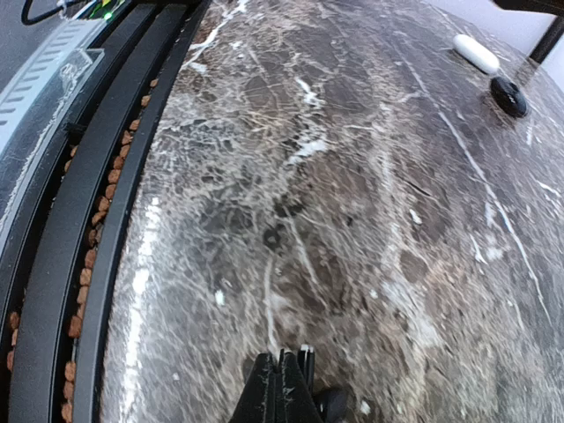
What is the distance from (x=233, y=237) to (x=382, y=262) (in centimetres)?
6.7

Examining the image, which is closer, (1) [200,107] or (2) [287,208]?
(2) [287,208]

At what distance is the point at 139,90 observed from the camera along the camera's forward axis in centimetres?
15.8

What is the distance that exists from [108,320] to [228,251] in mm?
55

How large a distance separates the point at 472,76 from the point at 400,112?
6.99 inches

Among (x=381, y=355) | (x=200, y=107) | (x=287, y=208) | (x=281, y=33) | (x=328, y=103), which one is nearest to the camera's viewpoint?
(x=381, y=355)

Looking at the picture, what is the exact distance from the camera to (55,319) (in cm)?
9.1

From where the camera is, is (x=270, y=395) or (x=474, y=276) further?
(x=474, y=276)

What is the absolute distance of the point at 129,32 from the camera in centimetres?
18.8

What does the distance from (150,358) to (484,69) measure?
419 mm

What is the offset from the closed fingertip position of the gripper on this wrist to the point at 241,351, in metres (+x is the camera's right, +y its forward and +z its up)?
(-0.012, 0.007, 0.002)

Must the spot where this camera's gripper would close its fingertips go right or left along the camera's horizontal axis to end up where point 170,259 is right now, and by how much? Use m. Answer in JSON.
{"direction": "left", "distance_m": 0.041}

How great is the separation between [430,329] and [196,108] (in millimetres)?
162

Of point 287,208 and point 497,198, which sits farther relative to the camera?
point 497,198

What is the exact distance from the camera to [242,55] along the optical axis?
18.9 centimetres

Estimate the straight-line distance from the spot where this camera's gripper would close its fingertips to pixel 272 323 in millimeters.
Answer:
17

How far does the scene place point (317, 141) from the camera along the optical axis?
0.520 ft

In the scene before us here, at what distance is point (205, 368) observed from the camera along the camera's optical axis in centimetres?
9.5

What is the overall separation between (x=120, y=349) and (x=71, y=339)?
0.081 ft

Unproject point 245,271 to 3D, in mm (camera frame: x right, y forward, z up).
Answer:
(-11, 116, -23)

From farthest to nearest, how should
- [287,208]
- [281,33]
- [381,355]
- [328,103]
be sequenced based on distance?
[281,33]
[328,103]
[287,208]
[381,355]

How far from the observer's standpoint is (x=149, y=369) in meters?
0.090

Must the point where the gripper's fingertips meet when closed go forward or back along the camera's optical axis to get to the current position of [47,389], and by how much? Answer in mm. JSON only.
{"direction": "back", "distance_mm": 17}

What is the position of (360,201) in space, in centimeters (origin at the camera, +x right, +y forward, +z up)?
(4.3, 14.3, 0.5)

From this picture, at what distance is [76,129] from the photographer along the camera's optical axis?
134mm

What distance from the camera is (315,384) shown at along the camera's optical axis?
0.098 m

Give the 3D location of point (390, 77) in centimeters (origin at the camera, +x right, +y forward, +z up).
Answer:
(9.3, 21.3, 10.7)
